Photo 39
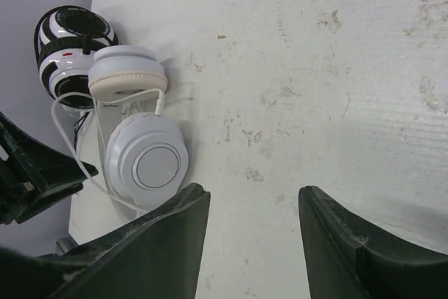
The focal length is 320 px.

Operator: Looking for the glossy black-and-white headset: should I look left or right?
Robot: left
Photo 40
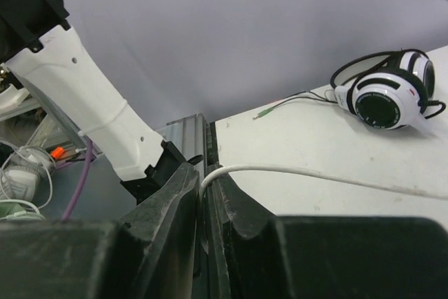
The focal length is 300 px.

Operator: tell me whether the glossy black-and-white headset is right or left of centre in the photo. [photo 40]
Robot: right
